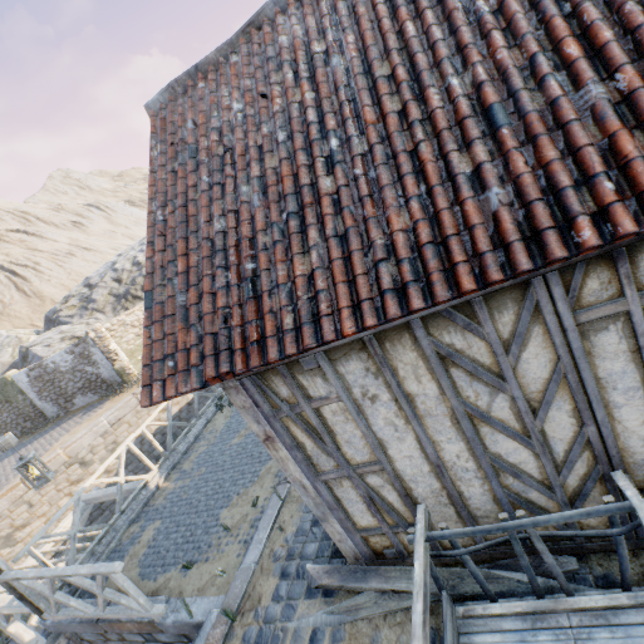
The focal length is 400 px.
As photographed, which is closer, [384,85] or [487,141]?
[487,141]

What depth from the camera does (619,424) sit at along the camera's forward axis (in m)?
2.98

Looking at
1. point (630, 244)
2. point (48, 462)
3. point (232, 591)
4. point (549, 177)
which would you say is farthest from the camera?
point (48, 462)

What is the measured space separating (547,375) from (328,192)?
7.73 ft

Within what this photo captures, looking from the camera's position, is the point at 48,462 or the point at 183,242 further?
the point at 48,462

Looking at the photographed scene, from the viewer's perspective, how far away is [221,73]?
508 centimetres

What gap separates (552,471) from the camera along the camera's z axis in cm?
332

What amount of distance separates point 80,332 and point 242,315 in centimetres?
2523

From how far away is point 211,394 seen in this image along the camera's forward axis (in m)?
11.9

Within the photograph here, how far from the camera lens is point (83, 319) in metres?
27.2

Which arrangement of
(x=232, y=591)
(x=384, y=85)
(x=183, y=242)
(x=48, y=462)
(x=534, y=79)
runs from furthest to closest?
(x=48, y=462) > (x=232, y=591) > (x=183, y=242) > (x=384, y=85) > (x=534, y=79)

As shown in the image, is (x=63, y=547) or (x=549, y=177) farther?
(x=63, y=547)

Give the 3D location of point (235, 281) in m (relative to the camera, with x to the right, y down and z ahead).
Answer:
(-0.83, -0.39, 3.93)

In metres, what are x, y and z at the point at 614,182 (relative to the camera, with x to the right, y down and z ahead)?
(1.77, -0.84, 2.34)

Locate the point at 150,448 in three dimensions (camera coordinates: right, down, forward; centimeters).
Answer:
(-737, 546, 1773)

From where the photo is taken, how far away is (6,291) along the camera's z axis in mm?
49579

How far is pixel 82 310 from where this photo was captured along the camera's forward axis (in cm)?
2799

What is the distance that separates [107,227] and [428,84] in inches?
3486

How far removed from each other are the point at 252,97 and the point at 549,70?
3.16 meters

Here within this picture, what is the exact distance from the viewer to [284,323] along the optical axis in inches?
135

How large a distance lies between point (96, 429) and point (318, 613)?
14.9 m

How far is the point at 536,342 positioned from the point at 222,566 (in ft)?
18.3

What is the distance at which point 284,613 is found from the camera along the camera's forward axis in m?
4.81
